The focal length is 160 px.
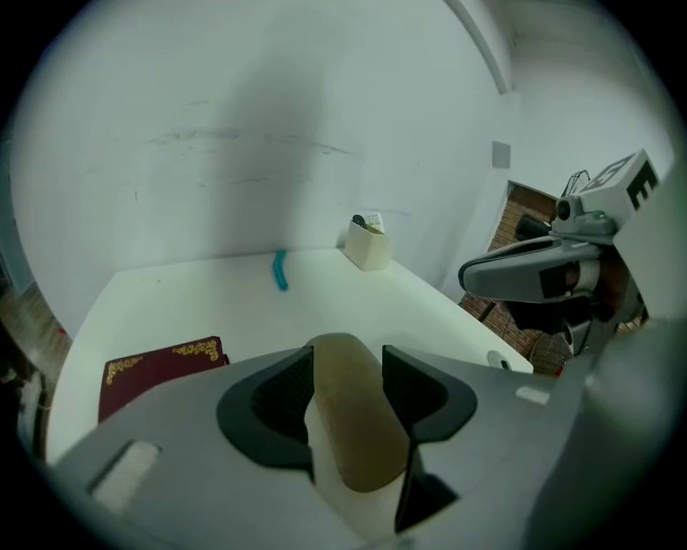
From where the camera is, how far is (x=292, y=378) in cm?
7.0

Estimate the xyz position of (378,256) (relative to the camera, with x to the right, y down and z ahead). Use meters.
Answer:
(0.085, -0.045, 0.408)

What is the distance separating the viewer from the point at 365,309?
29.5 centimetres

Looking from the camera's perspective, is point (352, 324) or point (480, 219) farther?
point (480, 219)

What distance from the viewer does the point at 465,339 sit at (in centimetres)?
26.5

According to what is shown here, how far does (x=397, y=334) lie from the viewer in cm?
25.7

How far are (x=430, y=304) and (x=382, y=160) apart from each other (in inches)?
17.18

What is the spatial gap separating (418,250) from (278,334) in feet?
2.586

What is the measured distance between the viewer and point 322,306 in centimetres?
28.0

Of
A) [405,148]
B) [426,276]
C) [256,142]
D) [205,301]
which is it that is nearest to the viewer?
[205,301]

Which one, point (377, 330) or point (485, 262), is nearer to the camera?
point (485, 262)

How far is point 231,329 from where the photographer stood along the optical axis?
196 millimetres

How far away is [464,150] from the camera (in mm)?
609

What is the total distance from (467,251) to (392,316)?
4.963ft

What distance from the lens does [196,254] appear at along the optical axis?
29.7 cm

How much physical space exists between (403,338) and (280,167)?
0.428 metres

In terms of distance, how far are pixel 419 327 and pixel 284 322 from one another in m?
0.237

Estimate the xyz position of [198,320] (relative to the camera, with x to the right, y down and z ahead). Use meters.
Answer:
(-0.219, 0.070, 0.187)

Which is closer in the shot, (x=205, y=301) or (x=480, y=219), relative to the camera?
(x=205, y=301)

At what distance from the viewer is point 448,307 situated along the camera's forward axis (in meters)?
0.347

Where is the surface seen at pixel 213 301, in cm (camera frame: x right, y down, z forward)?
(-22.0, 4.6, 22.5)

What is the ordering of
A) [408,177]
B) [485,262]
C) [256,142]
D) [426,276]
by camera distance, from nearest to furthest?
[485,262] → [256,142] → [408,177] → [426,276]

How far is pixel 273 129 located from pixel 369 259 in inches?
14.66
